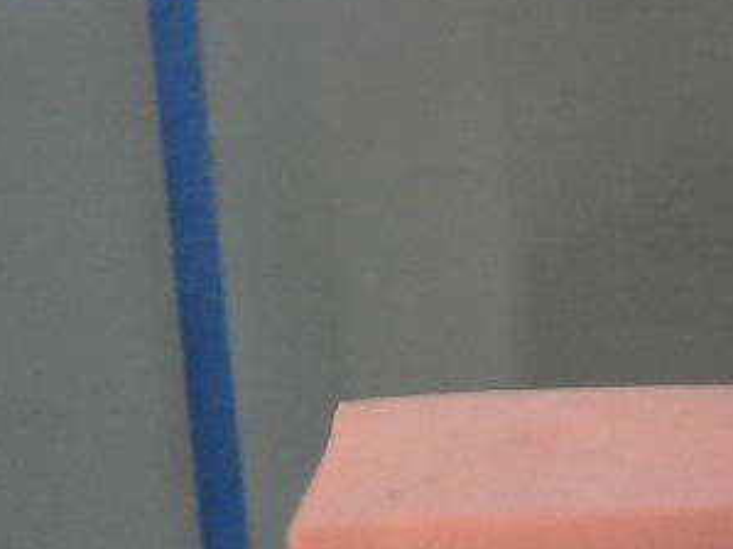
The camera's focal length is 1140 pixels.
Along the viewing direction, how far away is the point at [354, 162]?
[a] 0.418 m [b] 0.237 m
[b] 0.237 m
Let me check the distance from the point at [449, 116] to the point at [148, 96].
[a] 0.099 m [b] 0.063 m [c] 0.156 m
[b] 0.063 m
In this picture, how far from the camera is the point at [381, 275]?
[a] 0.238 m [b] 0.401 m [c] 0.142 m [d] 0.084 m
[a] 0.238 m
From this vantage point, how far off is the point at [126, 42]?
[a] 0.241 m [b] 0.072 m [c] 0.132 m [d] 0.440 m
[a] 0.241 m
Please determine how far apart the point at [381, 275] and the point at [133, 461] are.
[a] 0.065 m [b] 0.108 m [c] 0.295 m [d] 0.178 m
[a] 0.065 m
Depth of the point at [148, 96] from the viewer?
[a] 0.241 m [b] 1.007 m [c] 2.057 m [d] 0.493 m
[a] 0.241 m
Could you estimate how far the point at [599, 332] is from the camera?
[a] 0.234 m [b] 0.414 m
[a] 0.234 m
